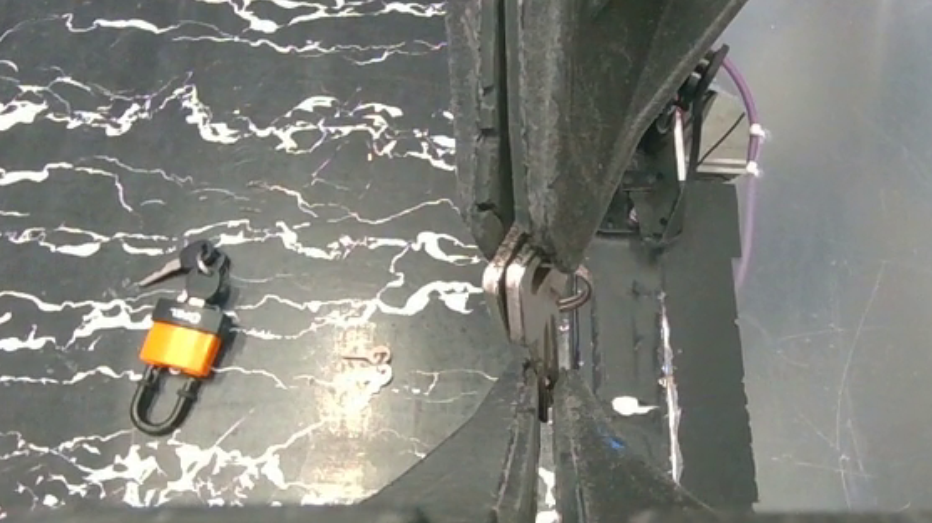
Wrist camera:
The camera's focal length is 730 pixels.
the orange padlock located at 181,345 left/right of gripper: left
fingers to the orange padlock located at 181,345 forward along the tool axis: 18.5cm
